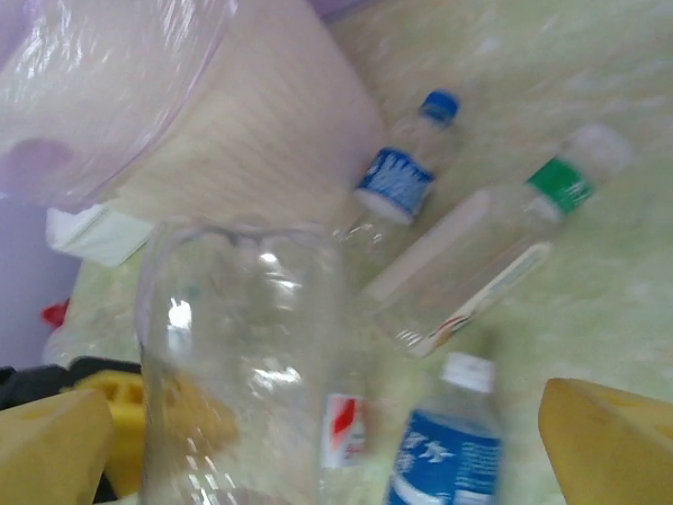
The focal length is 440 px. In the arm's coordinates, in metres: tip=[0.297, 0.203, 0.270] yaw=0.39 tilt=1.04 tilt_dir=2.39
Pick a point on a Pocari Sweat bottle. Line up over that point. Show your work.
Pocari Sweat bottle: at (449, 451)
Going straight down, the gripper lands at: (558, 433)
Error right in the picture: about -0.050 m
Error up in the picture: about -0.009 m
Picture right, in the arm's axes = (cos(yaw), sin(yaw)) = (cos(0.39), sin(0.39)) = (0.925, 0.380)
Picture up, in the arm's axes = (-sin(yaw), cos(yaw)) = (-0.380, 0.925)
Move = error right * picture right + error up * picture up = -0.050 * (0.925, 0.380) + (-0.009) * (-0.380, 0.925) = (-0.043, -0.027) m
Goal = tip + move = (0.297, 0.203) + (-0.043, -0.027) = (0.254, 0.176) m
Distance to move = sqrt((-0.043)^2 + (-0.027)^2) = 0.051 m
Lined up already (within 0.02 m)? 0.051 >= 0.02, so no
